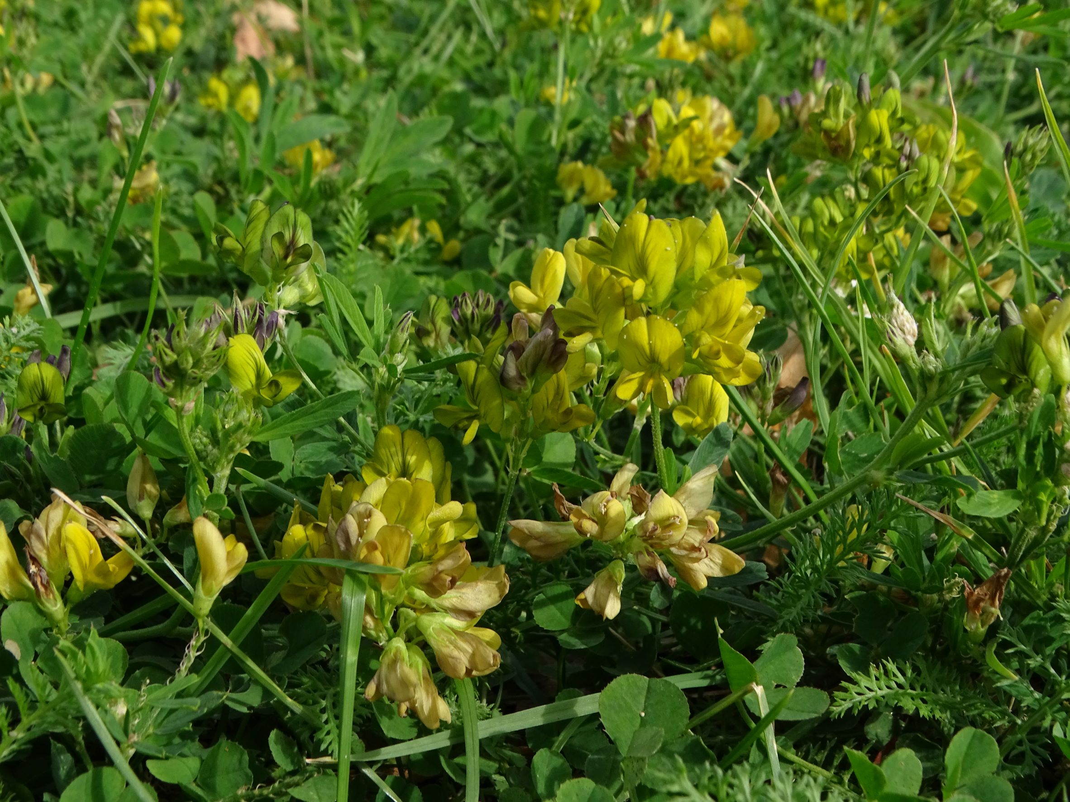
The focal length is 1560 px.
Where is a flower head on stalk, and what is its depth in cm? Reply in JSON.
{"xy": [636, 535], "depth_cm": 17.3}
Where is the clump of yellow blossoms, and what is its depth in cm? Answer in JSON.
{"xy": [612, 333], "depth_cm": 17.6}
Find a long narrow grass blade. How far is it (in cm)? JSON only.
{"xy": [120, 207], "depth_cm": 19.7}
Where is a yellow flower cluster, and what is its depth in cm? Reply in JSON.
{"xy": [422, 560], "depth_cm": 16.9}
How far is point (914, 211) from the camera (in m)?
0.215
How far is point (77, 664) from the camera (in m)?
0.159
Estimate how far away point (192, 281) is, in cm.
25.9
